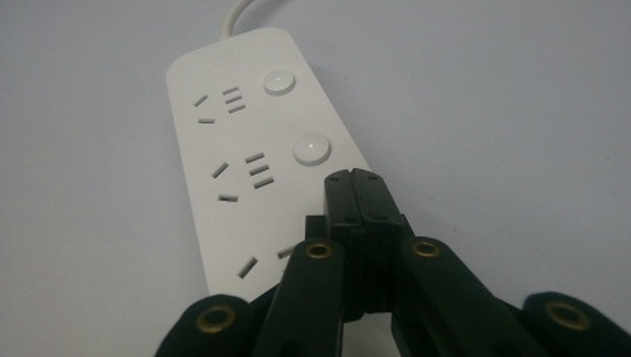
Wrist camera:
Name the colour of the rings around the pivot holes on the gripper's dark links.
Brass or gold
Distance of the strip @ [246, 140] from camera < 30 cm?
yes
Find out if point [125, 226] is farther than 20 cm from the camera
no
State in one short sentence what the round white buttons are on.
The round white buttons are on the power strip.
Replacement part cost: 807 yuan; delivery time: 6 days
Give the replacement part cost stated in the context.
807 yuan
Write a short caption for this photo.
Robot gripper over a white power strip
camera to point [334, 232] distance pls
around 7 cm
